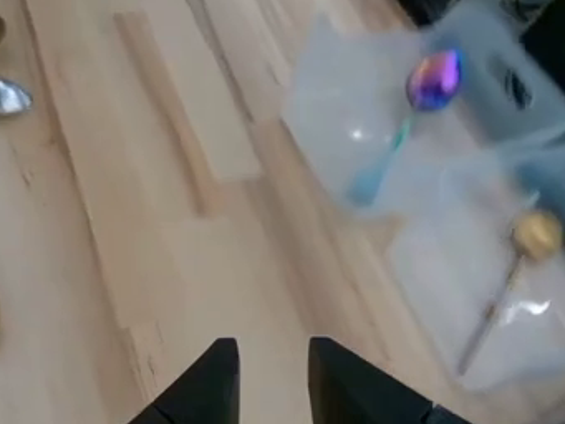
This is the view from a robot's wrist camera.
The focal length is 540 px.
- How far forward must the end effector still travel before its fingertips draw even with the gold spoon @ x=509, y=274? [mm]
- About 298 millimetres, forward only.
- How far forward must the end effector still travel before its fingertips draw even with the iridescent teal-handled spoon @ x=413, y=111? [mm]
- About 402 millimetres, forward only.
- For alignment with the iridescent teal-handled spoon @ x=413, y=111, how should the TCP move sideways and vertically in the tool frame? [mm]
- Approximately 153 millimetres to the right and 16 millimetres up.
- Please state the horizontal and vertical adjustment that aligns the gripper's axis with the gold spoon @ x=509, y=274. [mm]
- In the tool frame, pointing the fingers straight at the gold spoon @ x=509, y=274 calls for a shift of 209 millimetres to the right and 99 millimetres down.
